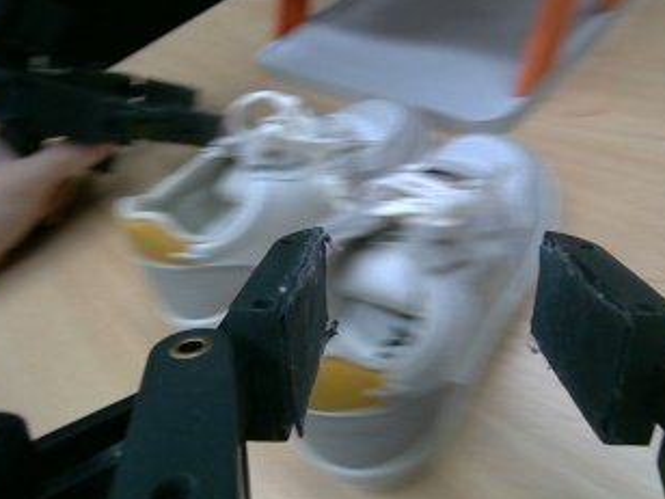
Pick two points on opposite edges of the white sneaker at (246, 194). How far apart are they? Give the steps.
Physical size ≈ 13.0 cm
Opposite edges: (149, 275), (359, 101)
Apparent size = √((359 − 149)² + (275 − 101)²) = 273 px
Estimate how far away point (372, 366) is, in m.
0.135
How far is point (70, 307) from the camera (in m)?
0.249
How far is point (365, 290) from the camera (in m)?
0.150
